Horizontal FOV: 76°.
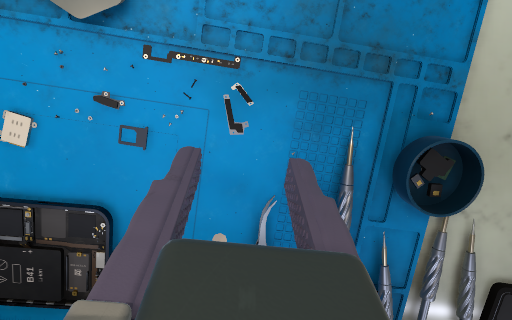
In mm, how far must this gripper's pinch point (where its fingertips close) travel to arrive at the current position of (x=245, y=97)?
63

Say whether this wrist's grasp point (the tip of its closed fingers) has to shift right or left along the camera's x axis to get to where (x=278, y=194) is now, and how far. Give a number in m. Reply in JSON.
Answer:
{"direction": "right", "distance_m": 0.022}

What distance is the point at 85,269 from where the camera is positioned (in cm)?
23.1

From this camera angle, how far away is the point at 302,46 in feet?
0.688

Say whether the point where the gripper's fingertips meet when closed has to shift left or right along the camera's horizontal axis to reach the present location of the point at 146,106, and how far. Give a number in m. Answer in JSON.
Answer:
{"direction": "left", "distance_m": 0.065}

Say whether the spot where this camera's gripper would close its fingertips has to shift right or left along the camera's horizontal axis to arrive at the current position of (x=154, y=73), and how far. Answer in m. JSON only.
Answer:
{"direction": "left", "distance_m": 0.058}

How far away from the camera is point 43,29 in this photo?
0.655ft

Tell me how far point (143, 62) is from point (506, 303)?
318mm

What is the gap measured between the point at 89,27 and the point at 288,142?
143 millimetres

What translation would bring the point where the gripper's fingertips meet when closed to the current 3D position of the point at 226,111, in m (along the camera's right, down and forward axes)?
(-0.013, -0.036, 0.046)

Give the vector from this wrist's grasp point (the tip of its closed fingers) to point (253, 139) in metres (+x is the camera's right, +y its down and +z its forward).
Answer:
(0.004, -0.018, 0.052)

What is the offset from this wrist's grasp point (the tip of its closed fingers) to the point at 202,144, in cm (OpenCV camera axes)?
(-3.0, -1.4, 5.0)

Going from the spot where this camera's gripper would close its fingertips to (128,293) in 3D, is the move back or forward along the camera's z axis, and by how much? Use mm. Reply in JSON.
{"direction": "back", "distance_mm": 92}

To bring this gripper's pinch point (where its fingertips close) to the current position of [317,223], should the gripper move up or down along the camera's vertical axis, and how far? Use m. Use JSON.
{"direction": "down", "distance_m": 0.018}

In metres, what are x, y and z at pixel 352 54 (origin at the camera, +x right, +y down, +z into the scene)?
(0.063, -0.068, 0.212)

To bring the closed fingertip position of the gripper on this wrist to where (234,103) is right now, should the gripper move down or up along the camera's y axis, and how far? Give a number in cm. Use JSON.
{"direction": "up", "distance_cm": 4.1}

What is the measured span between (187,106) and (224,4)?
0.220 feet

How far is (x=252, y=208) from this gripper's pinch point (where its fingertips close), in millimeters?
68

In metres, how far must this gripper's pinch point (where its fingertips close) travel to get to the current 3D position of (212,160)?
0.058

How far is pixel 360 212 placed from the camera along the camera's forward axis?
0.771 ft
